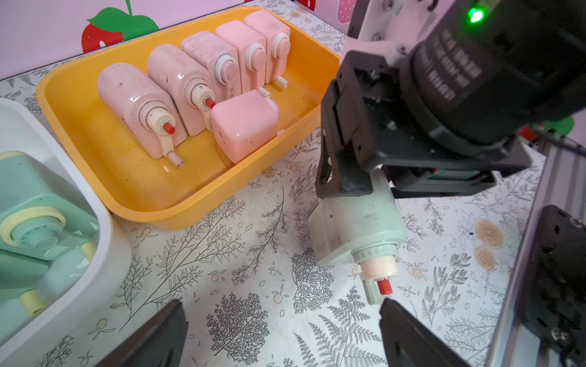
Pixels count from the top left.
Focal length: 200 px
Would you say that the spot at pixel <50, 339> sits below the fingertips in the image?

yes

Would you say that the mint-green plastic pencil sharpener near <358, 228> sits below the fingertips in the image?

no

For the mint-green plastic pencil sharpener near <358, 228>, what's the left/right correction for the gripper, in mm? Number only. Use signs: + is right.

+46

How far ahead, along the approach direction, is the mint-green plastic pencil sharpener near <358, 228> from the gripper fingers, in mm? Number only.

42

